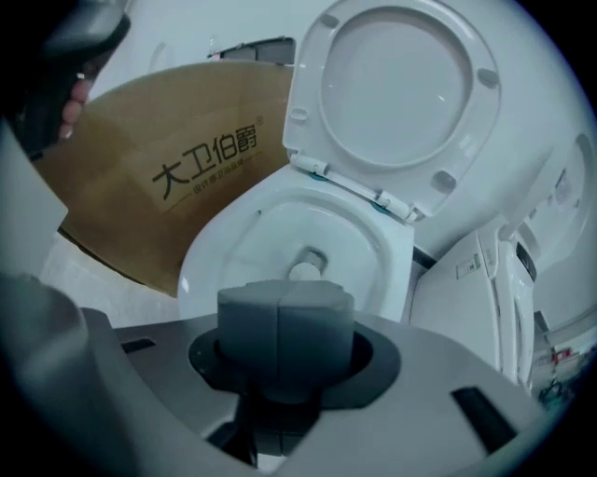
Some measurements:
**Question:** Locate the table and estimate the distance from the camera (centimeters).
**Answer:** I don't see any table in this image.

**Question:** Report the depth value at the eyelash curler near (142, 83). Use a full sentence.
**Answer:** I can't tell, because I don't see any eyelash curler.

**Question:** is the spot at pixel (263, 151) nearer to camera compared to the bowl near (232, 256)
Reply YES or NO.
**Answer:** NO

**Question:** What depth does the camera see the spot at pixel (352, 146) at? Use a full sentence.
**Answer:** The picture puts the spot at pixel (352, 146) at a depth of 23 cm.

